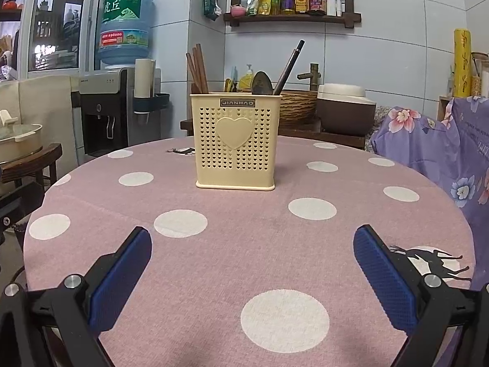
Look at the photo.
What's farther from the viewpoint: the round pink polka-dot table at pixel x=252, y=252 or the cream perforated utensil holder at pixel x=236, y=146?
The cream perforated utensil holder.

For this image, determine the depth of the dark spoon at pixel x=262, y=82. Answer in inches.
Roughly 16.0 in.

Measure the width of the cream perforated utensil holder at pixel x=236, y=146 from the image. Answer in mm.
Roughly 129 mm.

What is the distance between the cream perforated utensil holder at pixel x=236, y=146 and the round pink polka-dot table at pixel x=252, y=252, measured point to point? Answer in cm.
Roughly 18.3 cm.

